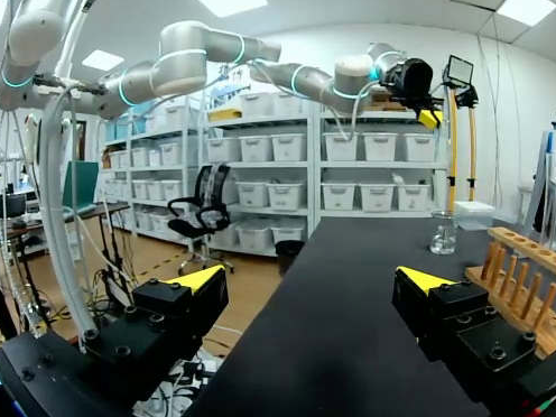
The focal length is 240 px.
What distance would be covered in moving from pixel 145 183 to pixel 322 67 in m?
2.556

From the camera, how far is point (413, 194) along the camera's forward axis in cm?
170.1

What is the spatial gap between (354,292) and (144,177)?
346.2 centimetres

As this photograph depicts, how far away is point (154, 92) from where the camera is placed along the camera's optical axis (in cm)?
48.6

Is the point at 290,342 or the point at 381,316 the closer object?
the point at 290,342

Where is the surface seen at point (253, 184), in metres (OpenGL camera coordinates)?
(-0.219, 0.214, -2.120)

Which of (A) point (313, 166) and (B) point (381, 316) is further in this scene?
(A) point (313, 166)

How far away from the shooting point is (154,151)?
8.522 feet

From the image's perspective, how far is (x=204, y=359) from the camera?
89.5cm

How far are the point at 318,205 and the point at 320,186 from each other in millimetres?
164

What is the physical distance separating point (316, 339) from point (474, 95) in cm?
221.6

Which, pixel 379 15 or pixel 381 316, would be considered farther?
pixel 379 15

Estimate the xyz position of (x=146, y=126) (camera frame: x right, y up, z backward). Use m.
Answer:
(-1.819, 1.042, -2.703)

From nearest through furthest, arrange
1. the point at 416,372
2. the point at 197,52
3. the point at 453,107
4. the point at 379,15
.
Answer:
1. the point at 416,372
2. the point at 197,52
3. the point at 453,107
4. the point at 379,15

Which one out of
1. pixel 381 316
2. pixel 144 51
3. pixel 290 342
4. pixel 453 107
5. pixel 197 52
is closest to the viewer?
pixel 290 342

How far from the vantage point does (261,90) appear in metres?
2.502

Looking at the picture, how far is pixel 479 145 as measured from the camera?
176.0 centimetres

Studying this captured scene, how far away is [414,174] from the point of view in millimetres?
2003

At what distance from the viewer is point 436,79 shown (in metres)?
1.814

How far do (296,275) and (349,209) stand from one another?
164.2 centimetres

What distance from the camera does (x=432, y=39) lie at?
1719 millimetres

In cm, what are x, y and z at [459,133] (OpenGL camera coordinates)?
(183.4, 73.8, -180.8)

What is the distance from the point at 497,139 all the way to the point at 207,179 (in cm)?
307.3
